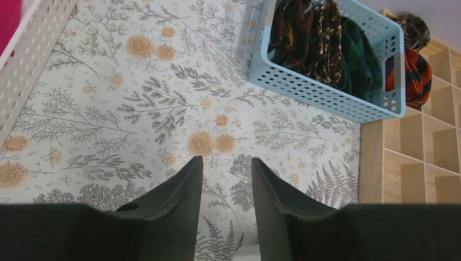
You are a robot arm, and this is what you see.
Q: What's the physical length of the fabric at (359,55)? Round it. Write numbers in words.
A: fifteen centimetres
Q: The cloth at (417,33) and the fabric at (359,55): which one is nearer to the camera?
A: the fabric
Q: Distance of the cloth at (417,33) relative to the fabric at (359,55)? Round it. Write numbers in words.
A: twenty-two centimetres
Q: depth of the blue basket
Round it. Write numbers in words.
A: forty-eight centimetres
